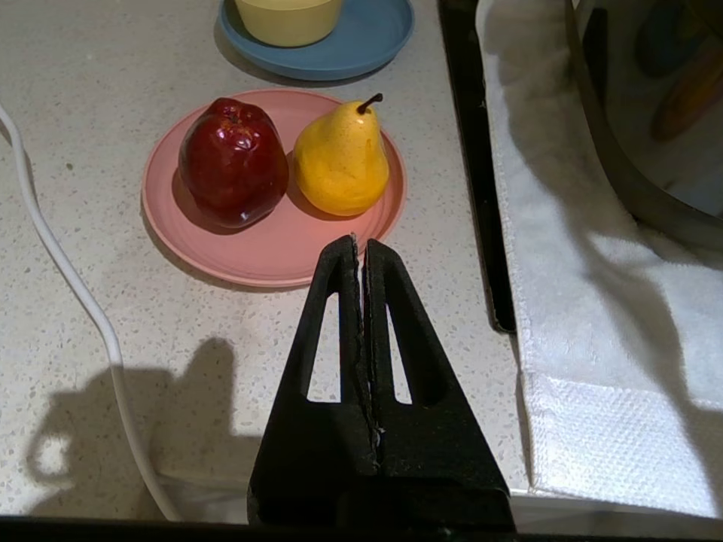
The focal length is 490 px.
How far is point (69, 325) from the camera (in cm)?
30.5
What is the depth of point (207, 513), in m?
0.262
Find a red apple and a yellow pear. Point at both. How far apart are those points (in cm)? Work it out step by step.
Red apple: pixel (233, 166), depth ≈ 28.9 cm
Yellow pear: pixel (340, 153), depth ≈ 31.2 cm
Gap in the image plane ≈ 6.7 cm
Depth gap = 31.2 - 28.9 = 2.3 cm
Distance = sqrt(gap in the image plane^2 + depth gap^2) = sqrt(6.7^2 + 2.3^2) = 7.1 cm
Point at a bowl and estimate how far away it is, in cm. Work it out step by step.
Location: (286, 23)
Edges: (244, 23), (336, 23)
Apparent size = 336 - 244 = 92 px
Physical size ≈ 8.3 cm
Distance from the camera = focal length * physical size / apparent size = 490 * 8.3 / 92 = 44.2 cm
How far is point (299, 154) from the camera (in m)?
0.335
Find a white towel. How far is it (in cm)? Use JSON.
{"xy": [651, 318], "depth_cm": 31.4}
